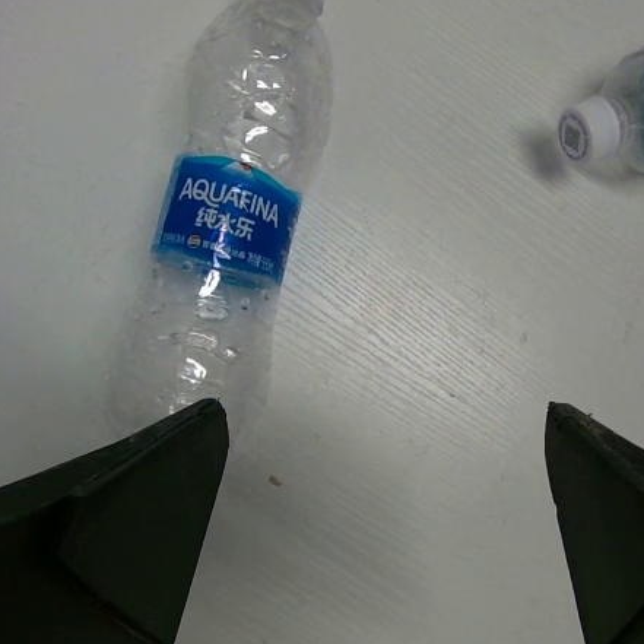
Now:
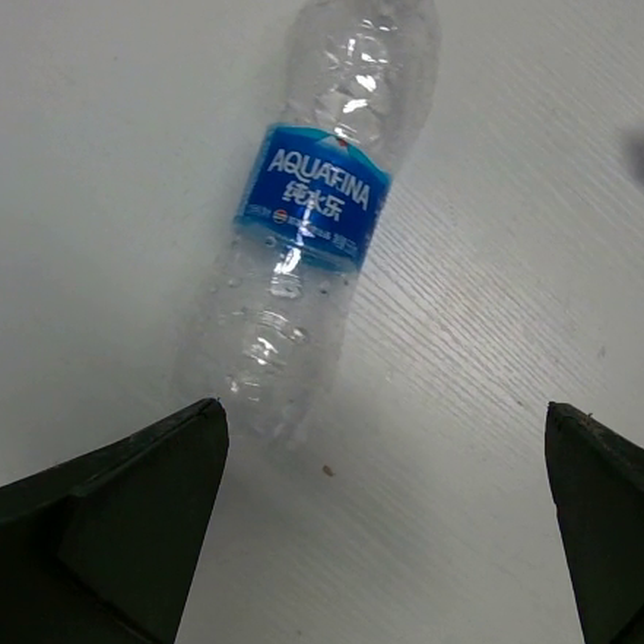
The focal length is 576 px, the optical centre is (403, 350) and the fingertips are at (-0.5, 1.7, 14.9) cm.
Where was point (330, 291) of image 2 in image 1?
[253, 307]
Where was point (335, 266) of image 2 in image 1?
[254, 283]
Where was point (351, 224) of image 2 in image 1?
[264, 242]
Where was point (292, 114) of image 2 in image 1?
[198, 144]
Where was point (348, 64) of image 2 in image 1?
[244, 93]
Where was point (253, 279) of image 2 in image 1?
[178, 304]
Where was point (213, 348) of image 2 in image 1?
[146, 374]
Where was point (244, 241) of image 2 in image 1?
[164, 269]
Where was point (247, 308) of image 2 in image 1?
[176, 333]
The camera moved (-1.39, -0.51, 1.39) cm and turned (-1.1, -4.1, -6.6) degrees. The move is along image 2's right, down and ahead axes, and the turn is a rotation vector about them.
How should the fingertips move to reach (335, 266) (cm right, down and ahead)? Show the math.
Same point in image 1: (254, 283)
Lens distortion: small
Without the rotation = (254, 283) rotated by (1.1, 4.1, 6.6) degrees = (306, 259)
Shift in x = 306 - 335 = -29 px
Pixels from centre = 306 - 403 = -97 px
Depth = (focal length * move right - pixels from centre * move ahead) / shift = (576 * (-1.39) - (-97) * 1.39) / (-29) = (-800.64 - (-134.83)) / (-29) = -665.81 / (-29) = 23.0 cm
Right of the camera = (x - centre x) * depth / focal length = (335 - 403) * 23.0 / 576 = -2.7 cm
Down from the camera = (y - centre y) * depth / focal length = (266 - 350) * 23.0 / 576 = -3.4 cm
From the fingertips = (right, down, depth) - fingertips = (-2.7, -3.4, 23.0) - (-0.5, 1.7, 14.9) = (-2.2, -5.1, 8.1) cm
If I closed now, would that point be between the fingertips? no
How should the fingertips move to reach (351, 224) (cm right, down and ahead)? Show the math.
Same point in image 1: (264, 242)
Lens distortion: small
Without the rotation = (264, 242) rotated by (1.1, 4.1, 6.6) degrees = (320, 219)
Shift in x = 320 - 351 = -31 px
Pixels from centre = 320 - 403 = -83 px
Depth = (focal length * move right - pixels from centre * move ahead) / shift = (576 * (-1.39) - (-83) * 1.39) / (-31) = (-800.64 - (-115.37)) / (-31) = -685.27 / (-31) = 22.1 cm
Right of the camera = (x - centre x) * depth / focal length = (351 - 403) * 22.1 / 576 = -2.0 cm
Down from the camera = (y - centre y) * depth / focal length = (224 - 350) * 22.1 / 576 = -4.8 cm
From the fingertips = (right, down, depth) - fingertips = (-2.0, -4.8, 22.1) - (-0.5, 1.7, 14.9) = (-1.5, -6.5, 7.2) cm
If I closed now, would that point be between the fingertips? no
